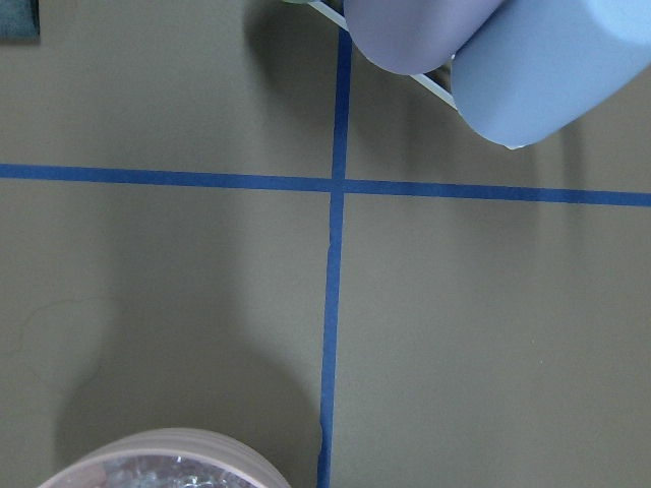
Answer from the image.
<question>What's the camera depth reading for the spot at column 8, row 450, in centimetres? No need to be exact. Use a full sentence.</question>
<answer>The spot at column 8, row 450 appears at a camera distance of 35 cm.</answer>
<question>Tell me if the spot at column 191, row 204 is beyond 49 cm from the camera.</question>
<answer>no</answer>
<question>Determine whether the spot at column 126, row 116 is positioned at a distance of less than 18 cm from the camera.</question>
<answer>no</answer>
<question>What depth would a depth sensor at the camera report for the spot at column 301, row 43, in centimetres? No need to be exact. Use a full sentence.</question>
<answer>In camera coordinates, the spot at column 301, row 43 has a depth of 34 cm.</answer>
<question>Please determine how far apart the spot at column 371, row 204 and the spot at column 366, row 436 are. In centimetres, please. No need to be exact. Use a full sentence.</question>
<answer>As the crow flies, the spot at column 371, row 204 to the spot at column 366, row 436 is 18 cm.</answer>
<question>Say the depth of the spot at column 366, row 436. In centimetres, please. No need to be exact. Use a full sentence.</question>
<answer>The spot at column 366, row 436 appears at a camera distance of 36 cm.</answer>
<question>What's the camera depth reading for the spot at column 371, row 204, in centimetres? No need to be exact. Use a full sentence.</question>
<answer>The spot at column 371, row 204 sits 35 cm from the camera.</answer>
